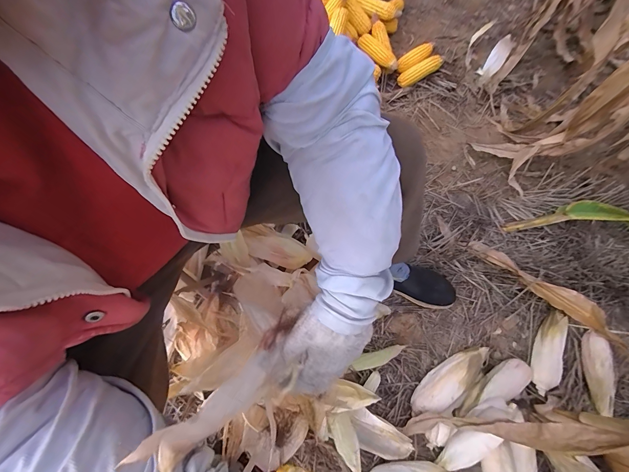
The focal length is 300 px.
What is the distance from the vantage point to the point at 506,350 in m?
0.762

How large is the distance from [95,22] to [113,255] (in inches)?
7.43

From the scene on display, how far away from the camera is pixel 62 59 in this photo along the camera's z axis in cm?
13.6

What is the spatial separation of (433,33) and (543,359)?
42.92 inches

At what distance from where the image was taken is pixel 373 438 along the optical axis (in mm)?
684

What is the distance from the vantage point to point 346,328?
33.6 cm

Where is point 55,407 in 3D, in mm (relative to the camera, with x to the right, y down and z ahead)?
(-215, 142, 252)

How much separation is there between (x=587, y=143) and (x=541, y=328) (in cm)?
48.7

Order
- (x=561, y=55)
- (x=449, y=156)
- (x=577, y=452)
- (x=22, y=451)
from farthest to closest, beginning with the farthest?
(x=561, y=55) → (x=449, y=156) → (x=577, y=452) → (x=22, y=451)

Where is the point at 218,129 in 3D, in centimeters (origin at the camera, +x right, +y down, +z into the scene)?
(-7.2, -8.0, 22.9)

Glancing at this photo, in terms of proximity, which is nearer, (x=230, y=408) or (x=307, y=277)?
(x=230, y=408)

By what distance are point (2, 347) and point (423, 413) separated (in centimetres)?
76.2

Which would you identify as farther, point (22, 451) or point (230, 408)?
point (230, 408)

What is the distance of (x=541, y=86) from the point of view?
1.125 m

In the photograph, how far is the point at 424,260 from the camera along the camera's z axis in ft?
2.698

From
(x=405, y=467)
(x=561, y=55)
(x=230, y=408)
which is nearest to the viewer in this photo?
(x=230, y=408)

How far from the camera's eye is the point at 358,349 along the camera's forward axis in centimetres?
36.8

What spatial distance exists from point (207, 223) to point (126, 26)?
0.571ft

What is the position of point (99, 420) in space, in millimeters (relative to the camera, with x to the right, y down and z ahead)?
(-182, 156, 258)

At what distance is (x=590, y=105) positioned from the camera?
75.0cm

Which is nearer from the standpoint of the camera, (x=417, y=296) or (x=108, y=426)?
(x=108, y=426)

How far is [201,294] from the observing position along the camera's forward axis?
76.5 centimetres

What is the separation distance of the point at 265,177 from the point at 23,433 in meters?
0.364
